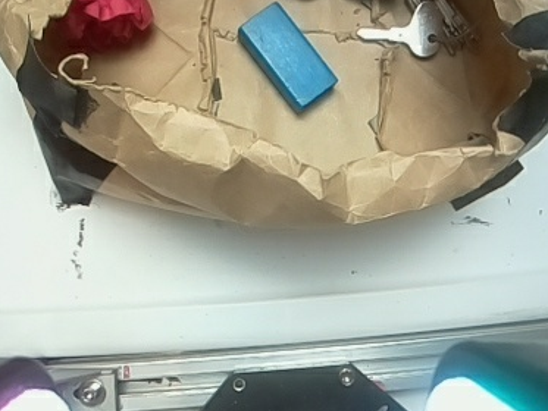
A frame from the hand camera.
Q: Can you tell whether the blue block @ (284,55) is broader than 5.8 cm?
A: No
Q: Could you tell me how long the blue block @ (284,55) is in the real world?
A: Roughly 2.5 in.
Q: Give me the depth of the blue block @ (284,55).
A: 11.2 in, roughly.
